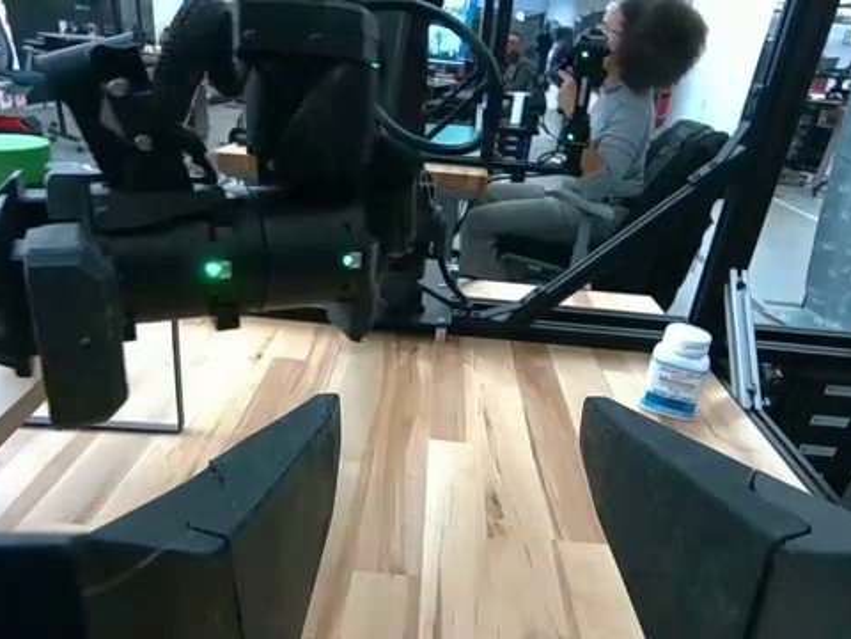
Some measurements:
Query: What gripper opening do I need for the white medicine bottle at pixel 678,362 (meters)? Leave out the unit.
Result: 0.053
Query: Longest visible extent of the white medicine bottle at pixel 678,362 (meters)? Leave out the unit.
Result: 0.093
